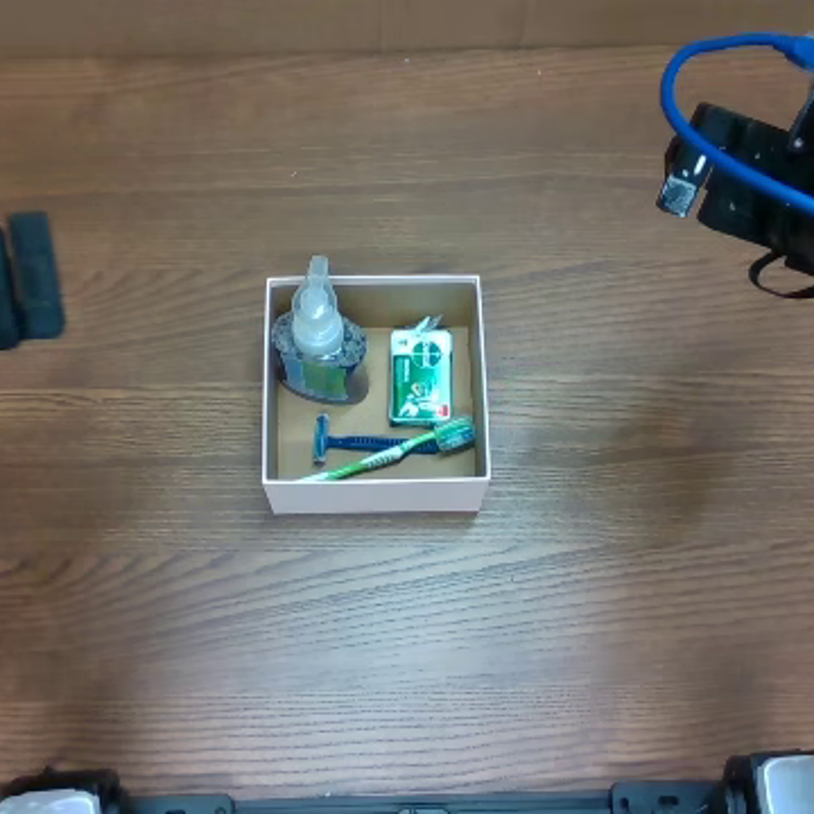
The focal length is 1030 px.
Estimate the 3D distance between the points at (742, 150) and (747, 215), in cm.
4.0
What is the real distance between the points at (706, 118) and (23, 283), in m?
0.41
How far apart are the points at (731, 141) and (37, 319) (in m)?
0.42
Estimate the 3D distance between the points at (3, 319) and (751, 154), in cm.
43.9
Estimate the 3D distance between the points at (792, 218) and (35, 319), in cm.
42.8
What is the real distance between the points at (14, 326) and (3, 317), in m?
0.007
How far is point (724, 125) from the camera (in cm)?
62.8
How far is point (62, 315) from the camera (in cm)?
56.9
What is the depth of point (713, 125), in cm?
62.7
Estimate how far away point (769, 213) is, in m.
0.60
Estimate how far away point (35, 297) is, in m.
0.56
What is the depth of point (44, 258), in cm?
55.6
